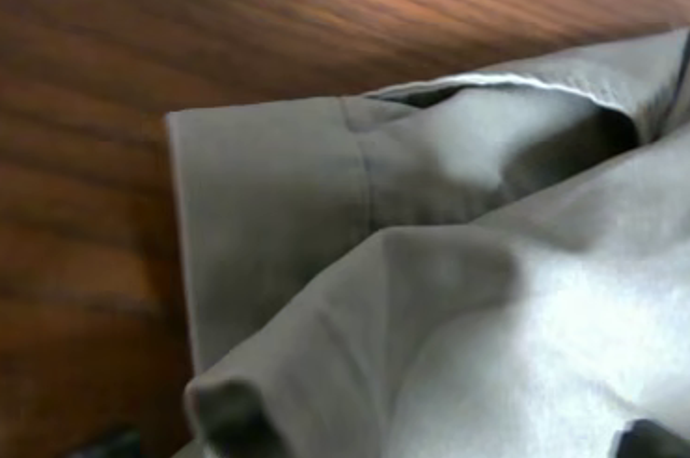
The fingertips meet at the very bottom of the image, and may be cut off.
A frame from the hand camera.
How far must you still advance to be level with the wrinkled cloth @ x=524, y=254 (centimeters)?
Around 7.7 cm
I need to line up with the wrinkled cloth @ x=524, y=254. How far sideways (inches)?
Right 1.6 in
